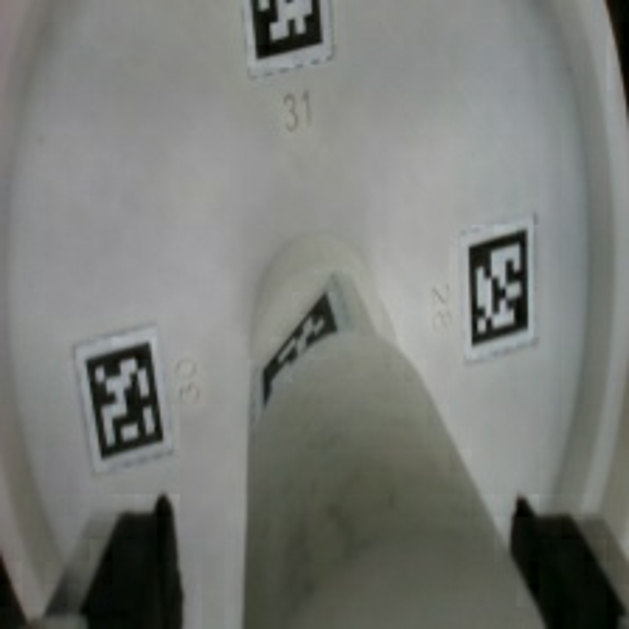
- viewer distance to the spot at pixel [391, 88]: 14.0 cm
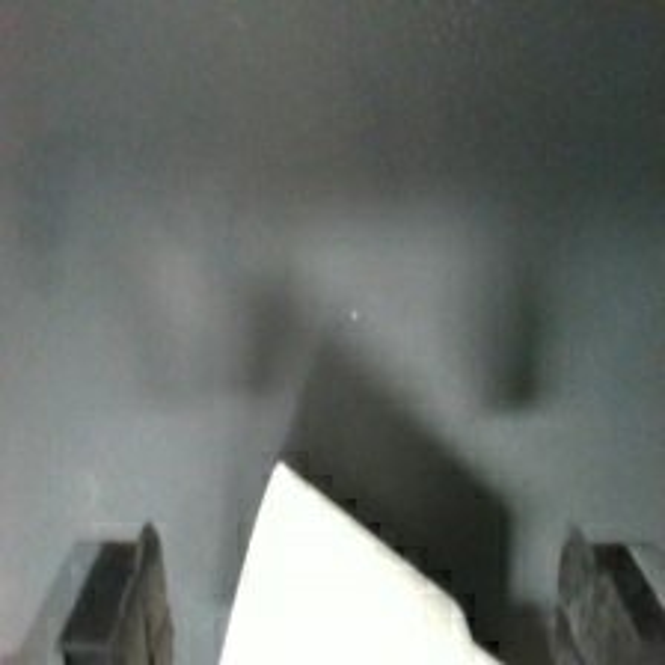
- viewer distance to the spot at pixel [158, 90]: 8.7 cm
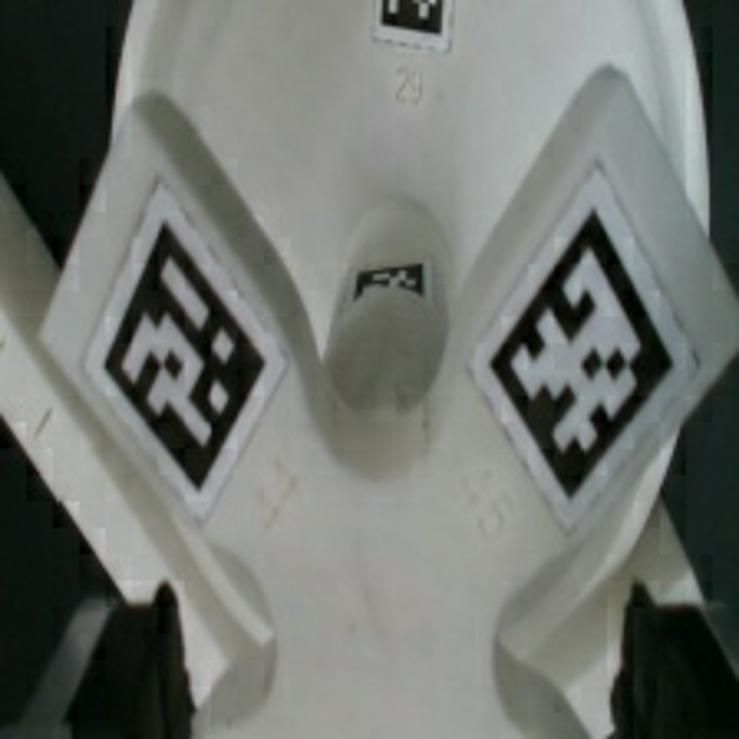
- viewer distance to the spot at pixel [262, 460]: 9.0 cm
